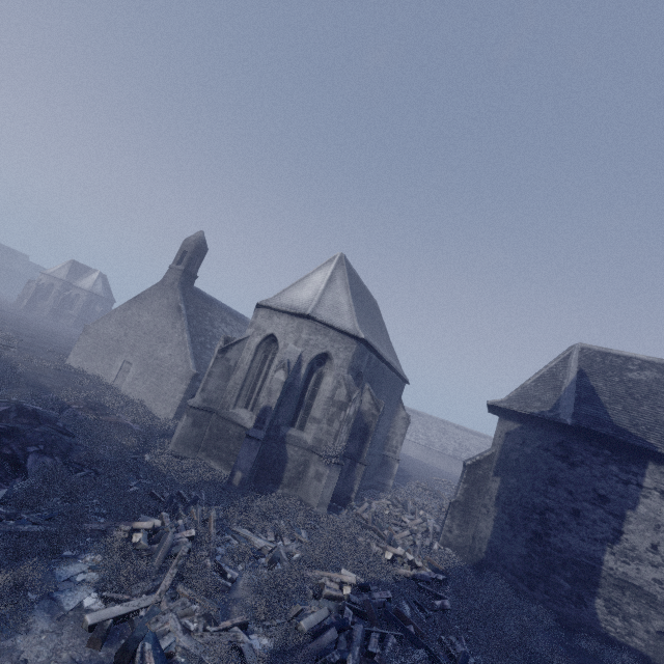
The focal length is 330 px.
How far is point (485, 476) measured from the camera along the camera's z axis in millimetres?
15867

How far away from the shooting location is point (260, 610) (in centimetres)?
652

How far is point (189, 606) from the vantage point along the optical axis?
610cm

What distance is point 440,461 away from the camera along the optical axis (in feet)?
202

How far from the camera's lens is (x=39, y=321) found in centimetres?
5206

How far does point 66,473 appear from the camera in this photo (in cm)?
888

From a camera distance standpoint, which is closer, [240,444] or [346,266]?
[240,444]

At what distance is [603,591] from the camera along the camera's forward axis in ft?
38.3

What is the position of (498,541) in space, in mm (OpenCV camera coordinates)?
(7124, 8944, 14203)

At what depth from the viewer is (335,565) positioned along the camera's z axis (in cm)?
973

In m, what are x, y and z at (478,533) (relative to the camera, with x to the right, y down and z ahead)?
(6.68, 9.18, 15.10)

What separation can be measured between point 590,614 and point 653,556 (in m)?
2.95

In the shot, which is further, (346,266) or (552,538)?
(346,266)

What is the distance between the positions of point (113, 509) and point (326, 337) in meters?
9.31

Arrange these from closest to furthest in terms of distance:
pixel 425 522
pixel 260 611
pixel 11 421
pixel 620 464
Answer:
pixel 260 611 < pixel 11 421 < pixel 620 464 < pixel 425 522

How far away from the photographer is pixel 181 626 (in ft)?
18.3

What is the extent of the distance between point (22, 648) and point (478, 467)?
53.3 ft

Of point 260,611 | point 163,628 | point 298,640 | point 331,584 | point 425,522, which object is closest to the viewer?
point 163,628

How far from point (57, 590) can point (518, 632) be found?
459 inches

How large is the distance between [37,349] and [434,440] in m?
60.8

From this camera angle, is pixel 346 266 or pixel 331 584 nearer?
pixel 331 584

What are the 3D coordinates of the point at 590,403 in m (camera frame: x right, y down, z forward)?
(10.93, 3.00, 14.02)

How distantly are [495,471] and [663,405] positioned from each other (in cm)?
716
